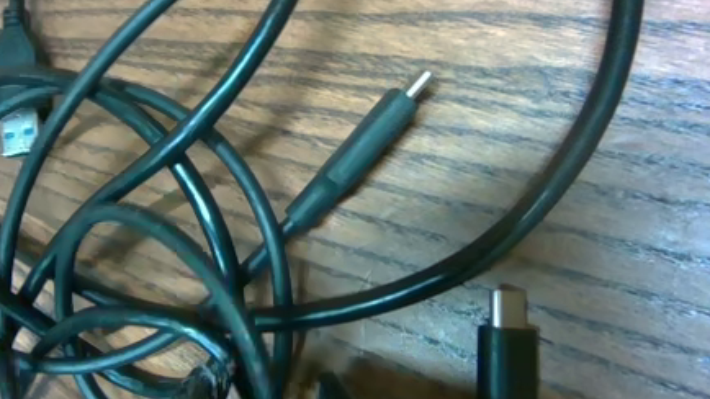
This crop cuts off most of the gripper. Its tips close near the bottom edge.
Looking down the gripper's axis, the fingertips are behind the small plug @ 341,174 by 31 mm.
To bring the jaws onto the small plug @ 341,174 vertically in the wrist view, the gripper should travel 31 mm up.
To grasp the small plug @ 341,174, the jaws have to slide right.
